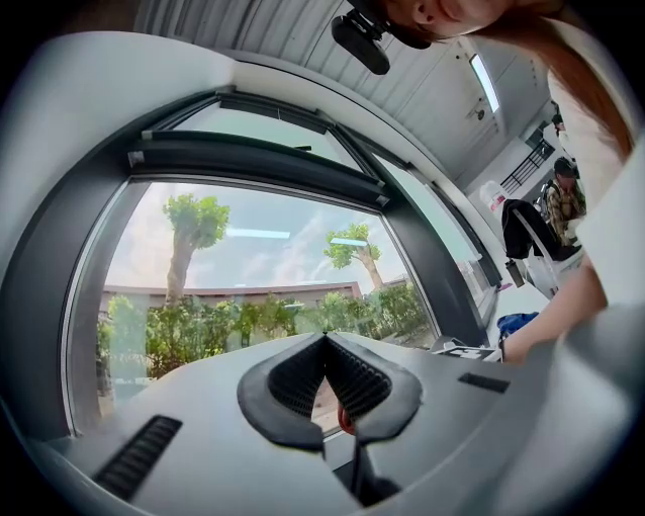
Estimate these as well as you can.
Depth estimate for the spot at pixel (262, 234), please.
36.6 cm.
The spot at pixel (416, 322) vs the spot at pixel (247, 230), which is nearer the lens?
The spot at pixel (247, 230).
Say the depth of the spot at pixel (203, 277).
26.8 cm.
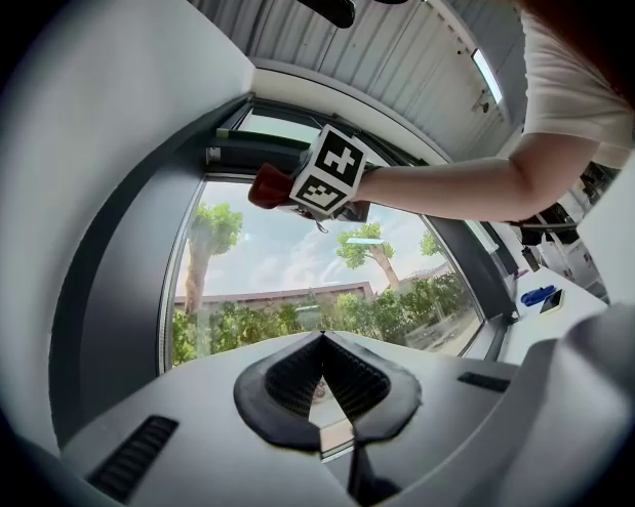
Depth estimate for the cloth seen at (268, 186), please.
24.6 cm.
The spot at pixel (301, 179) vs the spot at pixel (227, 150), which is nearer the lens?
The spot at pixel (301, 179).
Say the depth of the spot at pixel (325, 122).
93.1 cm.
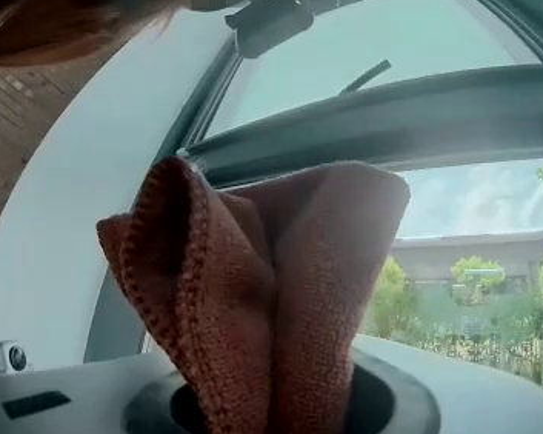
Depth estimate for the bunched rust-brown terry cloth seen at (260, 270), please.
6.9 cm.
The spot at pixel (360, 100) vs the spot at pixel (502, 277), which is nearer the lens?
The spot at pixel (502, 277).
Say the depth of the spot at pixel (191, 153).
55.3 cm.
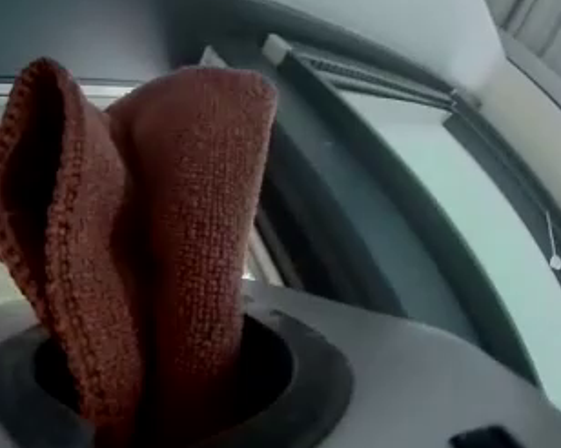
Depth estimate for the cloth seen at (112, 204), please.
5.5 cm.
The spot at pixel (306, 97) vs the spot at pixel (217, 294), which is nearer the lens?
The spot at pixel (217, 294).
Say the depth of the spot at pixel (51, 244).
4.5 cm.
